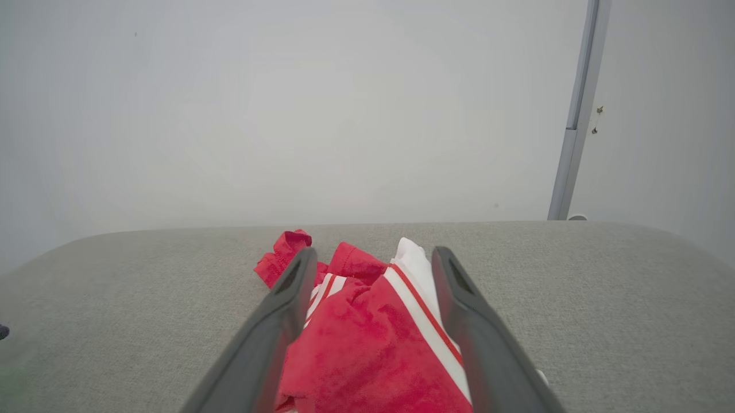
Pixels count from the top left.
How far does the spot at pixel (668,59) lie from the point of view of this shot in cm?
43.5 cm

Give an estimate of the distance between the spot at pixel (668,59) and the spot at pixel (490,61). I need it in cm.
29.3 cm

depth check: the spot at pixel (495,244) beyond the spot at pixel (82,390)?
yes

